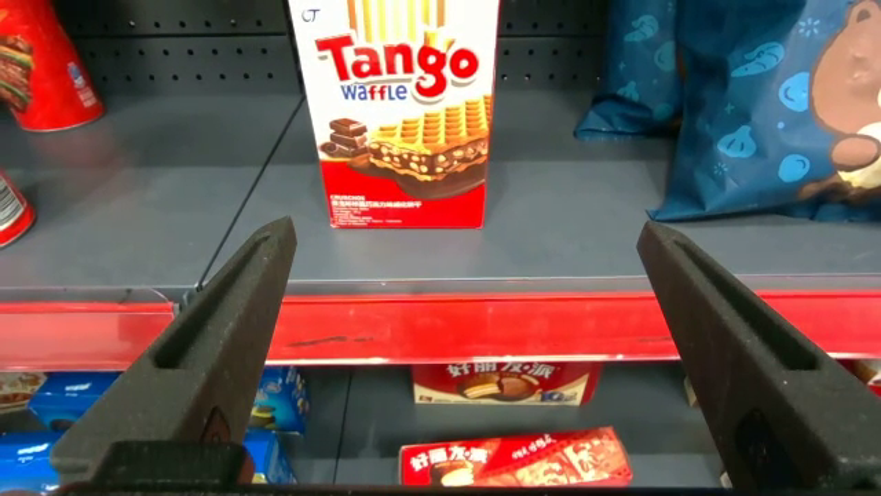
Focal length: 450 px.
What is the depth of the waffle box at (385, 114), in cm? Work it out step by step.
Actual size ≈ 10.6 cm
Edge pixels: (310, 114), (492, 114)
Size in the image = 492 - 310 = 182 px
Depth = focal length * actual size / size in the image = 450 * 10.6 / 182 = 26.2 cm
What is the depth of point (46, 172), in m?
0.361
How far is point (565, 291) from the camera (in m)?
0.265
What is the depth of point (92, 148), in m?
0.394
